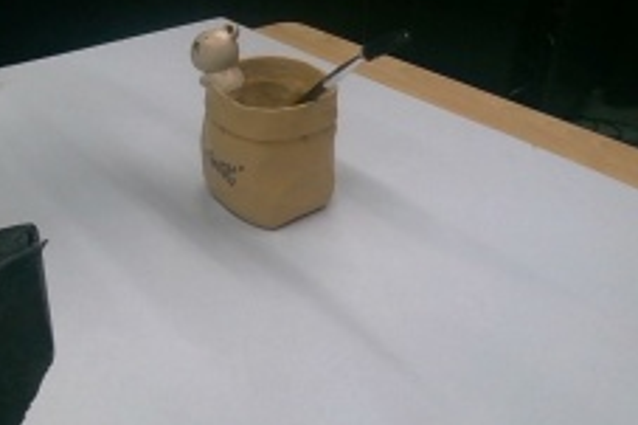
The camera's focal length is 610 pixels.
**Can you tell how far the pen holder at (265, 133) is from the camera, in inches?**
13 inches

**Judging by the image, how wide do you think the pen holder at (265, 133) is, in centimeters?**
7 centimeters

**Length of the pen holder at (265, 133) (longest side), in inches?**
4 inches

